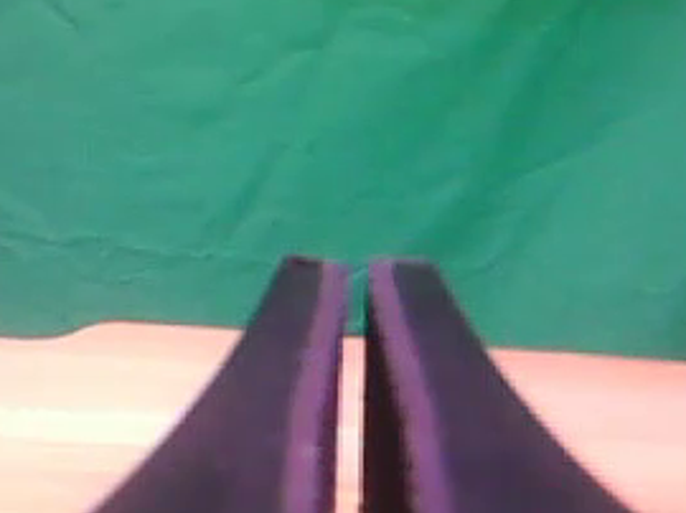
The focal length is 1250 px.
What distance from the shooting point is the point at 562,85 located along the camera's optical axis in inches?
37.70

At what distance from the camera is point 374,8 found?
0.935 metres

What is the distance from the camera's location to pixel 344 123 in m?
0.967

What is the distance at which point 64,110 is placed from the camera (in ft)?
3.131

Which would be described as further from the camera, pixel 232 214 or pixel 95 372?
pixel 232 214

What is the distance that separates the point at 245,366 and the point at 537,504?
2.7 centimetres

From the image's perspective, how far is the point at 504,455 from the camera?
0.086 meters

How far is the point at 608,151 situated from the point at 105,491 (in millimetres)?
494

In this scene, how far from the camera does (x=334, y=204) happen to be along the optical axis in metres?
0.990

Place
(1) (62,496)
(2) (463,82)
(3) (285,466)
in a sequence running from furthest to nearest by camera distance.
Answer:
1. (2) (463,82)
2. (1) (62,496)
3. (3) (285,466)

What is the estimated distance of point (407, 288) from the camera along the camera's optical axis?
0.373 feet

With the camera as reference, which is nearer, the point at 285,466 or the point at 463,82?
the point at 285,466

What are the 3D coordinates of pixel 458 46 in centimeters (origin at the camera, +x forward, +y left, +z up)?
(94.6, -8.9, 16.0)

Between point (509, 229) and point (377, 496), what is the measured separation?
0.904 m

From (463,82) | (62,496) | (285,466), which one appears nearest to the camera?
(285,466)

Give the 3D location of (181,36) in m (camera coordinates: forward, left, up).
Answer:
(0.938, 0.123, 0.166)

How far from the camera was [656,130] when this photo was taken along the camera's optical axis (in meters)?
0.970

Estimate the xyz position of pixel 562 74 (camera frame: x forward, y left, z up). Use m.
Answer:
(0.954, -0.170, 0.140)

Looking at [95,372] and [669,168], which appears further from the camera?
[669,168]

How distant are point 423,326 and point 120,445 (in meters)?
0.620

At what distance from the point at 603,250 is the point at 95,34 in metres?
0.434

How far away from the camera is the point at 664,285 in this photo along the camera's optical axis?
1.019 metres
